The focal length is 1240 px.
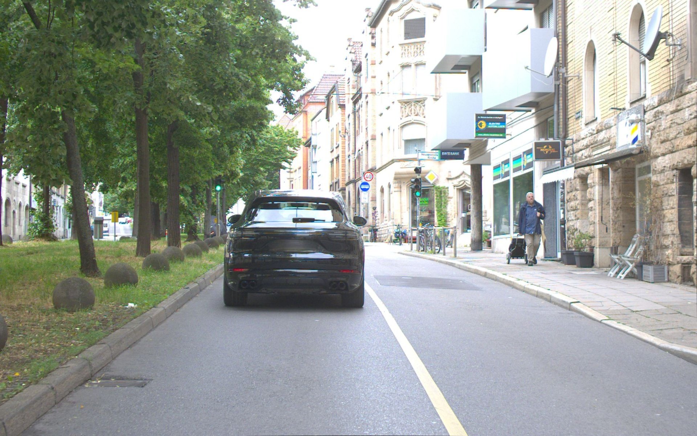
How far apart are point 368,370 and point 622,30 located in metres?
17.3

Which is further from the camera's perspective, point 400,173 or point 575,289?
point 400,173

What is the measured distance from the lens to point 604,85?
29.4 metres

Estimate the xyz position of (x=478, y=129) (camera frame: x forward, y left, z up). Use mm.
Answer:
(42961, -4574, 2875)

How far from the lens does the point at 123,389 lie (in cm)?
1003

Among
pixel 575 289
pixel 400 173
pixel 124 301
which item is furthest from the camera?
pixel 400 173

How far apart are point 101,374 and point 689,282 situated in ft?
45.5

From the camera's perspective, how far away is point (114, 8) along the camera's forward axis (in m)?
14.6

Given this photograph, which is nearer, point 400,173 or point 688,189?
point 688,189

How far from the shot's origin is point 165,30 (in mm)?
14649

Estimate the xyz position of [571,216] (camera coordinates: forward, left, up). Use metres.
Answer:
(31.03, -5.61, -0.07)

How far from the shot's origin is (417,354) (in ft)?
41.1

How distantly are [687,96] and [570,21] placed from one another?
9.87 m

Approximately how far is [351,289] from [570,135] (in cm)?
1605

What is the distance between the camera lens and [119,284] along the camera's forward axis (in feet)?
58.2

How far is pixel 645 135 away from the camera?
2348 cm

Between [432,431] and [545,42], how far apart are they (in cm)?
2391

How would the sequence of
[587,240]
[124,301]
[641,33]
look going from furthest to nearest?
1. [587,240]
2. [641,33]
3. [124,301]

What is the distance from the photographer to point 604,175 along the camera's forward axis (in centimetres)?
2826

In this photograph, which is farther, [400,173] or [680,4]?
[400,173]

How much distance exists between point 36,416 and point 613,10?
21785 millimetres

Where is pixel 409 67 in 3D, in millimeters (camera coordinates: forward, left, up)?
(73094, -3707, 8539)

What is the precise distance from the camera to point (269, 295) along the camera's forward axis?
17.1 m
